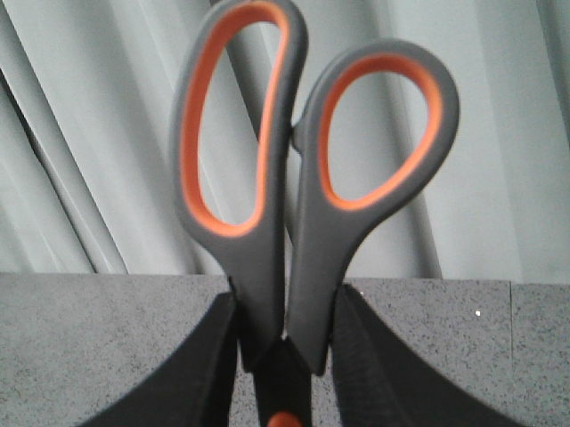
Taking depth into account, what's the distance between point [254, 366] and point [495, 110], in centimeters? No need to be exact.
I get 31 centimeters.
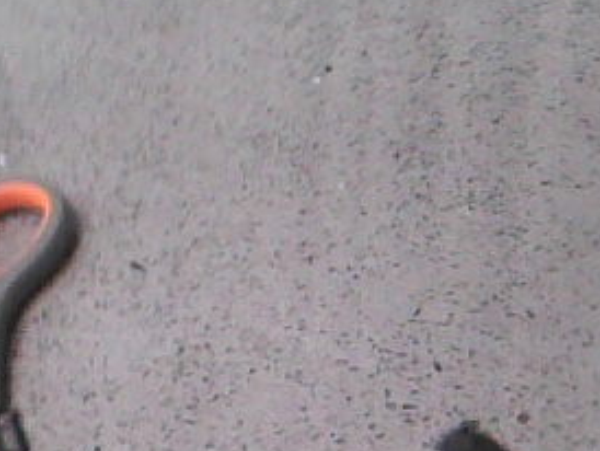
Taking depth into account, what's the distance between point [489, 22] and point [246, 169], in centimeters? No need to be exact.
I get 12 centimeters.
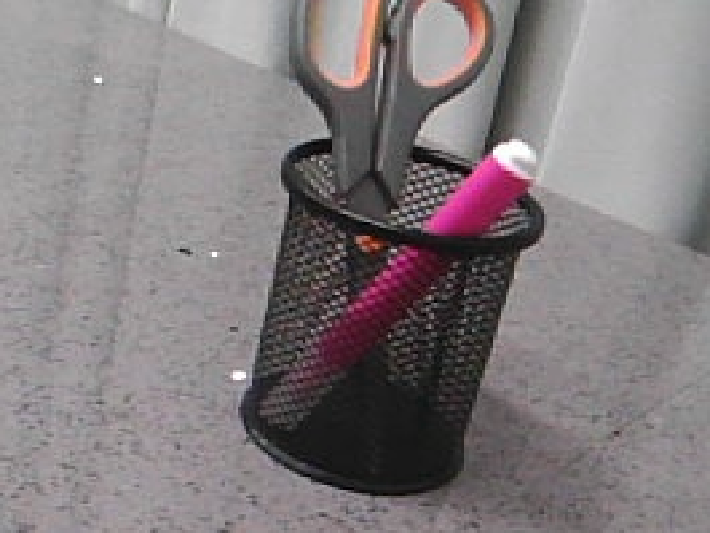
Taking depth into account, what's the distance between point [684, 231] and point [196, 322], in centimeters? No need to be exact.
I get 34 centimeters.
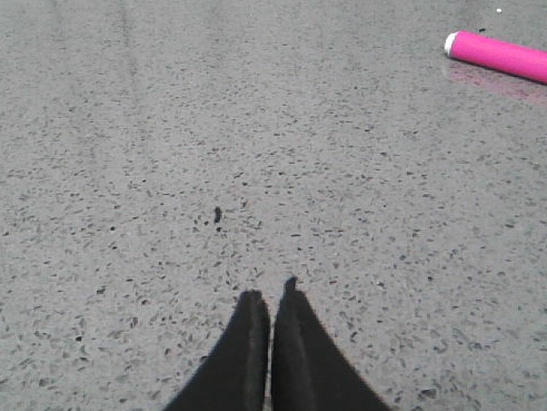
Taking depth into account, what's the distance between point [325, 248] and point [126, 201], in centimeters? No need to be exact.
I get 9 centimeters.
